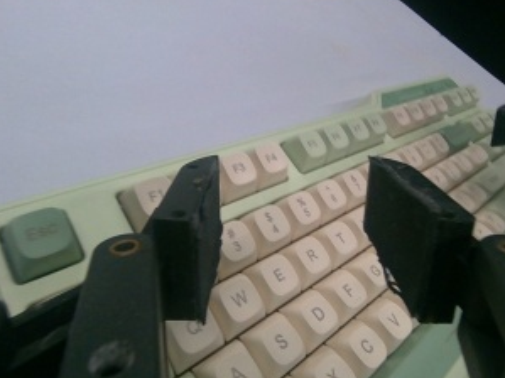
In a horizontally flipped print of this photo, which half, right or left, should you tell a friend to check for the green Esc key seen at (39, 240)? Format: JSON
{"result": "right"}
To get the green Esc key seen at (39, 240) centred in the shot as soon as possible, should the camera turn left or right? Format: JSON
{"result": "left"}
